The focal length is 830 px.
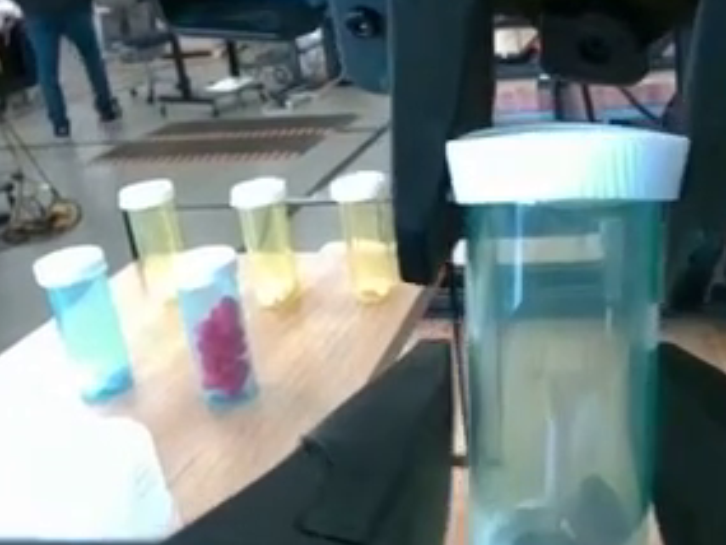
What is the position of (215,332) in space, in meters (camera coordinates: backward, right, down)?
(-0.346, -0.058, 0.024)

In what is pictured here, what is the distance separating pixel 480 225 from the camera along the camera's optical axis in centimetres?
9.6

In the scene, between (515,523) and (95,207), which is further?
(95,207)

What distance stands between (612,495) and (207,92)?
583.6 centimetres

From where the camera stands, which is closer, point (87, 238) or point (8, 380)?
point (8, 380)

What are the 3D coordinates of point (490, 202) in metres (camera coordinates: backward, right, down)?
(-0.094, 0.015, -0.008)

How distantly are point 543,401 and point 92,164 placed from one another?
4.824 m

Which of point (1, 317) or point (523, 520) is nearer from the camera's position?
point (523, 520)

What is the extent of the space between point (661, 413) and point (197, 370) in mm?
310

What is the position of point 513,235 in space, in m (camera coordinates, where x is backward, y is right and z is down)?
(-0.093, 0.017, -0.004)

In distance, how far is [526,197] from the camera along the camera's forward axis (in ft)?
0.300

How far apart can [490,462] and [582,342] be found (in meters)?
0.019

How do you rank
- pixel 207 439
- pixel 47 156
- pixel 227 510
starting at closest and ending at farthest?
pixel 227 510 → pixel 207 439 → pixel 47 156

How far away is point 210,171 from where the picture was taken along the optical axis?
424.8 cm

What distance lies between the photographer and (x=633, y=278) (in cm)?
9.2

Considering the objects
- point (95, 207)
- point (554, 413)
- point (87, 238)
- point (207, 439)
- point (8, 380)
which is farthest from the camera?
point (95, 207)

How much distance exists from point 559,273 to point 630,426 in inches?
0.80

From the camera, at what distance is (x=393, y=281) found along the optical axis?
0.431 metres

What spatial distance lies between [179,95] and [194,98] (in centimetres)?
10.1

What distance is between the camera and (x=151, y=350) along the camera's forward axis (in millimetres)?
409

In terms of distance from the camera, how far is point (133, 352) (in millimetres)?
410

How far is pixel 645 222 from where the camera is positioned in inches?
3.62

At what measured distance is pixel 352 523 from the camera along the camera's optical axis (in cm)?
6.2
